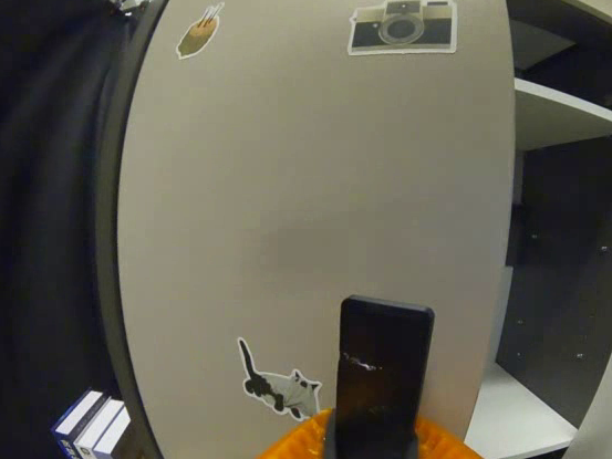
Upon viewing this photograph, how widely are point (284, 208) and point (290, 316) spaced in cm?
5.5

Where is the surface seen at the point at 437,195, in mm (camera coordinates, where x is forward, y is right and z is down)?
(126, 49, -15)

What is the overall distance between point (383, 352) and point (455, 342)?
4.6 cm

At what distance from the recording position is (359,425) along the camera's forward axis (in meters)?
0.100

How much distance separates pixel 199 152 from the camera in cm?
17.5

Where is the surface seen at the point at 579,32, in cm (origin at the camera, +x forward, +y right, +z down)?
(27.4, 31.8, -29.8)

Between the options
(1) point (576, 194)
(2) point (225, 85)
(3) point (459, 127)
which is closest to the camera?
(3) point (459, 127)

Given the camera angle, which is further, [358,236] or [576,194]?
[576,194]

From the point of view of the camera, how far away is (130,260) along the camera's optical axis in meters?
0.220

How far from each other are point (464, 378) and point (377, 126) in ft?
0.401

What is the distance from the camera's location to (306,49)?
14.5 cm

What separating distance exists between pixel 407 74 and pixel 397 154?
0.132 feet

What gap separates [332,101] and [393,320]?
103 mm

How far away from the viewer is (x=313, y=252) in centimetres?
14.7

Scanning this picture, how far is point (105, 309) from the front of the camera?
223mm

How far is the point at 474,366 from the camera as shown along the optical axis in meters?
0.120

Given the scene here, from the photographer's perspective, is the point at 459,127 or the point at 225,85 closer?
the point at 459,127

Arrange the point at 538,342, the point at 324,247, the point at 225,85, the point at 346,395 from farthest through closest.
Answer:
the point at 538,342, the point at 225,85, the point at 324,247, the point at 346,395

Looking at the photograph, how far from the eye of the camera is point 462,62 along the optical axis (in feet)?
0.396

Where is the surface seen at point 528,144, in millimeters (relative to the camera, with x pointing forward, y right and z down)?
(438, 323, -154)

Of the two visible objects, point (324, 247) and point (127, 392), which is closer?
point (324, 247)

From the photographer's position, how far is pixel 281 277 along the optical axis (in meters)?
0.155
